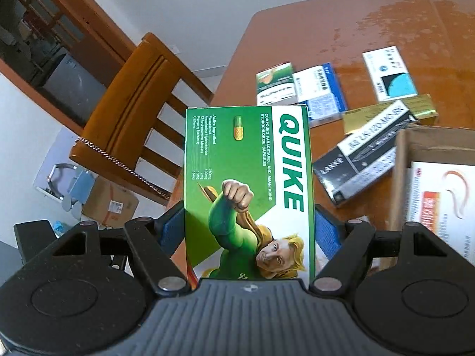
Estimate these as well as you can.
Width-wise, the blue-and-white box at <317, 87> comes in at 7.2 centimetres.
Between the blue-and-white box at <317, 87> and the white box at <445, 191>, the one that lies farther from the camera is the blue-and-white box.
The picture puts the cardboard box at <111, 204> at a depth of 140.8 centimetres.
